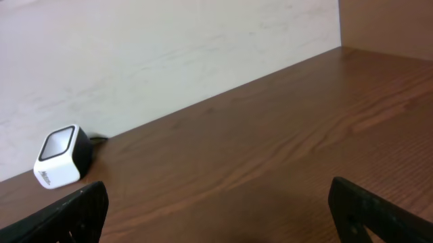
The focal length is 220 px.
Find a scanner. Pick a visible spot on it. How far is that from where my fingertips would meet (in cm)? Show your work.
Where the fingertips would meet: pixel (213, 201), depth ~ 9.5 cm
Scanner: pixel (62, 157), depth ~ 44.0 cm
Ahead = object depth - fingertip depth = 44.0 - 9.5 = 34.5 cm
Right of the fingertips ~ -30.7 cm
Down from the fingertips ~ 4.0 cm
Total distance = sqrt(ahead**2 + right**2 + down**2) = sqrt(34.5**2 + (-30.7)**2 + 4.0**2) = 46.4 cm
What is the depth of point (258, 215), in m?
0.267
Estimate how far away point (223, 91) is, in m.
0.606
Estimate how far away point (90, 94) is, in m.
0.530
